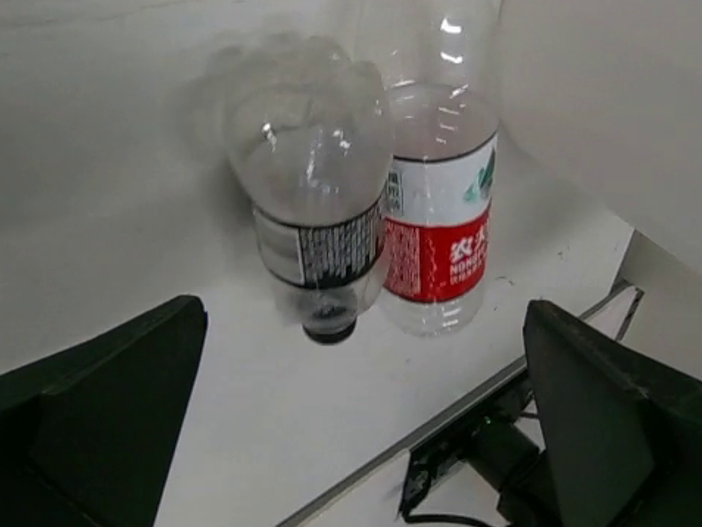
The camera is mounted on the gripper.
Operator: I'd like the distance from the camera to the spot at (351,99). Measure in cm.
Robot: Roughly 21.0 cm from the viewpoint.
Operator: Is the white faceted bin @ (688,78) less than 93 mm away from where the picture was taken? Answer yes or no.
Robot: no
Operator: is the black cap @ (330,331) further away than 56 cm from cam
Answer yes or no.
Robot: no
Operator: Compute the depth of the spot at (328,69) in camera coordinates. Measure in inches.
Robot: 9.1 in, roughly.
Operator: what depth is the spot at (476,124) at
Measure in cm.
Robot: Maybe 23.9 cm.
